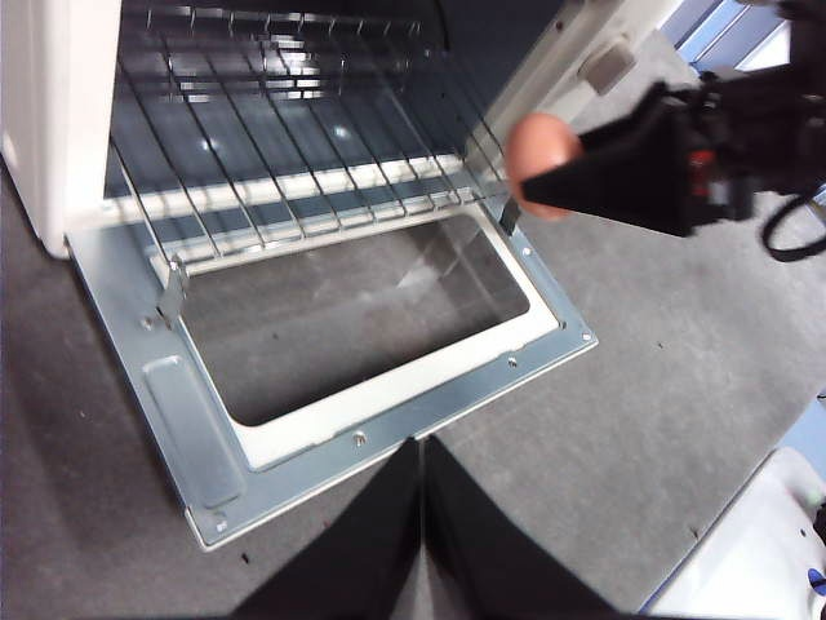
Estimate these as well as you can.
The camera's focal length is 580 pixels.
Query: Give the horizontal offset in the image from the fingertips to the rack at (311, 87). In inches, please. Don't use digits.
Result: Left three inches.
Query: Along the approach axis, how far is the rack at (311, 87) ahead of the jaws? In inches, please. Don't use digits.
Result: Fifteen inches.
Query: Which way must you shift to be aligned with the egg at (543, 142): left or right?
Result: Right.
Query: Given the gripper's current pointing direction, how far ahead of the fingertips is the egg at (543, 142)? In inches, please. Don't use digits.
Result: Nine inches.
